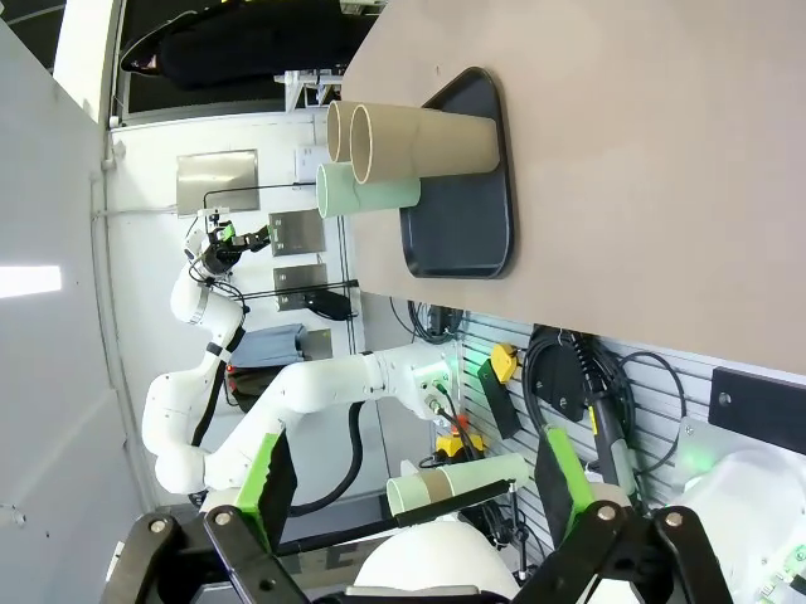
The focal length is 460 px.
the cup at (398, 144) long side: 6.6 inches
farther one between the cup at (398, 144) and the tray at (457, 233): the tray
